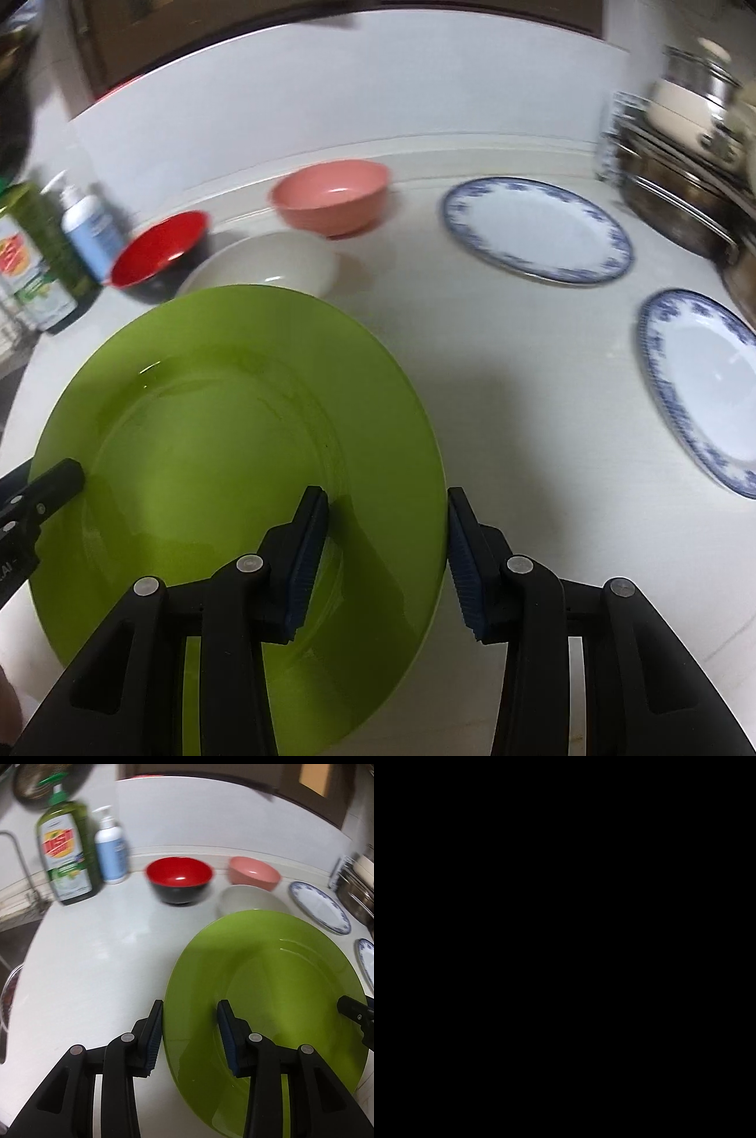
Input: Relative to the camera, is the spot at (125, 828) farther off than the bench at (93, 965)?
Output: Yes.
Input: Relative to the camera, is the white pump bottle at (110, 850) farther off than the green plate at (274, 994)?
Output: Yes.
Input: Relative to the camera, is the spot at (289, 1022) farther off than the spot at (181, 1073)?
Output: Yes.
